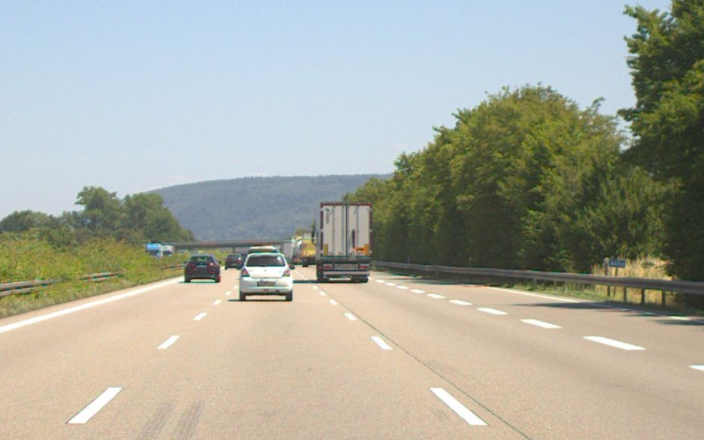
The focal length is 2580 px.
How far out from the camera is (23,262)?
7071cm

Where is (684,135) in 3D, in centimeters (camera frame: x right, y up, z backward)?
(901, 227, -7008)

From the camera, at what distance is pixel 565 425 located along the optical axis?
22869 millimetres

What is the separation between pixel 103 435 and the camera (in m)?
20.9

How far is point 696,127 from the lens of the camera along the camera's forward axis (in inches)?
2760

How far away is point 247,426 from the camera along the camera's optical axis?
22.2m

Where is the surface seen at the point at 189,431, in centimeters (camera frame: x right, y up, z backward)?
(-137, -178, -2177)

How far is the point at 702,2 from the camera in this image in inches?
2882

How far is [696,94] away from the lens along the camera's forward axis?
2765 inches

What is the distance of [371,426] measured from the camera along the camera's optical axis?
22.4 meters

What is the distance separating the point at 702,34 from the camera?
71.3m

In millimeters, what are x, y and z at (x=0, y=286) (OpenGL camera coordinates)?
(-8168, -1540, -59665)
